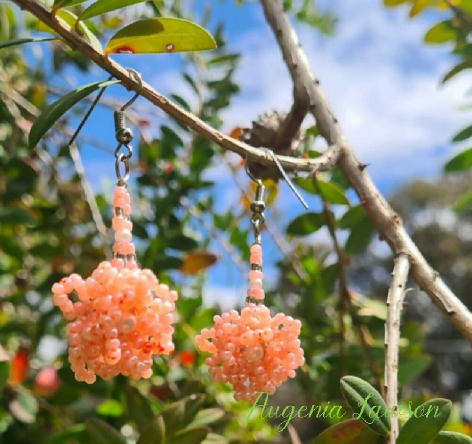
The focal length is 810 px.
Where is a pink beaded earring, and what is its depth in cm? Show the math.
Position in the image: (118, 298)
Edges: (111, 376), (130, 70)
Size in the image = sqrt((130 - 111)^2 + (376 - 70)^2) = 307 px
True size ≈ 5.4 cm
Distance from the camera = focal length * true size / size in the image = 810 * 5.4 / 307 = 14.2 cm
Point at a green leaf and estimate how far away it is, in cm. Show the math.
Position in the image: (160, 37)
Edges: (108, 41), (210, 36)
Size in the image = sqrt((210 - 108)^2 + (41 - 36)^2) = 102 px
True size ≈ 1.8 cm
Distance from the camera = focal length * true size / size in the image = 810 * 1.8 / 102 = 14.3 cm
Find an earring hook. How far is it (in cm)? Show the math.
Position in the image: (281, 172)
Edges: (246, 159), (307, 205)
Size in the image = sqrt((307 - 246)^2 + (205 - 159)^2) = 76 px
True size ≈ 1.4 cm
Distance from the camera = focal length * true size / size in the image = 810 * 1.4 / 76 = 14.9 cm
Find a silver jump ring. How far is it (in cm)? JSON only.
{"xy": [126, 168], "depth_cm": 15.4}
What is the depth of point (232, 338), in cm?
14.7
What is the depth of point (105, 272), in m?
0.143
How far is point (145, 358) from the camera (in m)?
0.143
